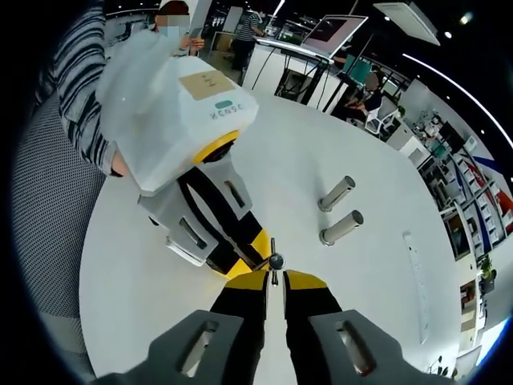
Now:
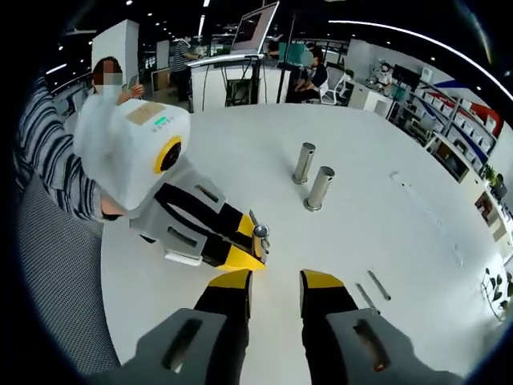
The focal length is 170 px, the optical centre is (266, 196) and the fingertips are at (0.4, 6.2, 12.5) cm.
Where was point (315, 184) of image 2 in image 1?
[340, 222]
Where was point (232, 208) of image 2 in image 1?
[253, 219]
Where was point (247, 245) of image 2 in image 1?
[254, 260]
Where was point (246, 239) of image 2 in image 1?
[256, 255]
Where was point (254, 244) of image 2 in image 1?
[262, 264]
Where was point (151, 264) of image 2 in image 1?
[148, 247]
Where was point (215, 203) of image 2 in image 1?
[239, 207]
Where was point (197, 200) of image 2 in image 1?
[223, 198]
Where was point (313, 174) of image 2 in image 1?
[342, 212]
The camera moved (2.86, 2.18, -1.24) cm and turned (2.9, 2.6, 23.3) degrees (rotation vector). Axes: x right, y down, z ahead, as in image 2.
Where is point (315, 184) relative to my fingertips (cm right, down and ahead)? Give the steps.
Same point in image 1: (340, 222)
Lens distortion: too large to triangulate
Estimated depth ≈ 20.7 cm
Right of the camera = (x - centre x) * depth / focal length = (315 - 266) * 20.7 / 170 = 6.0 cm
Down from the camera = (y - centre y) * depth / focal length = (184 - 196) * 20.7 / 170 = -1.5 cm
Offset = (right, down, depth) - fingertips = (6.0, -1.5, 20.7) - (0.4, 6.2, 12.5) = (5.6, -7.7, 8.2) cm
Would closing now pinch that exact spot? no
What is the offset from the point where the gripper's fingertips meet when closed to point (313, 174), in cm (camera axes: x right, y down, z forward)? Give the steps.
Same point in image 1: (342, 212)
Lens distortion: too large to triangulate
Estimated depth ≈ 28.6 cm
Right of the camera ≈ 8.2 cm
Down from the camera ≈ -3.8 cm
Offset = (right, down, depth) - fingertips = (8.2, -3.8, 28.6) - (0.4, 6.2, 12.5) = (7.8, -10.0, 16.1) cm
Would closing now pinch that exact spot? no
